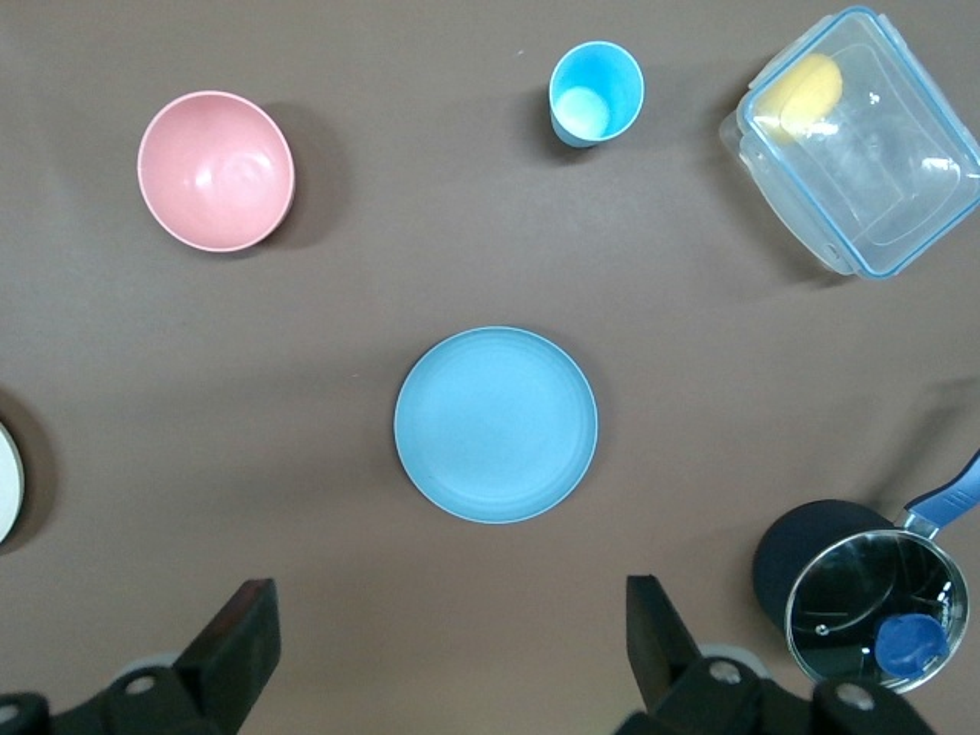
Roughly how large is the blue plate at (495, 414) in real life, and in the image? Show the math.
Actual size ≈ 19.9 cm
Opposite edges: (395, 424), (596, 424)
Apparent size = 596 − 395 = 201 px
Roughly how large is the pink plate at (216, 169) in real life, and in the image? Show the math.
Actual size ≈ 13.6 cm
Opposite edges: (162, 225), (268, 118)
Apparent size = √((268 − 162)² + (225 − 118)²) = 151 px
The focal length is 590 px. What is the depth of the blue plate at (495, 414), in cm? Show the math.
Distance from the camera = focal length × actual size / apparent size = 590 × 19.9 / 201 = 58.4 cm
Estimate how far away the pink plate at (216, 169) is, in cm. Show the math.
Distance from the camera = focal length × actual size / apparent size = 590 × 13.6 / 151 = 53.1 cm
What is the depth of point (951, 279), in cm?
57.8
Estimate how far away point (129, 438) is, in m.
0.603
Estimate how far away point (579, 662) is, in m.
0.648
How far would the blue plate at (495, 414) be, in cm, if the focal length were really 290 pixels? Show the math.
Distance from the camera = focal length × actual size / apparent size = 290 × 19.9 / 201 = 28.7 cm
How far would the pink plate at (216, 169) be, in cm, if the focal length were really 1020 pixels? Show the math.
Distance from the camera = focal length × actual size / apparent size = 1020 × 13.6 / 151 = 91.9 cm
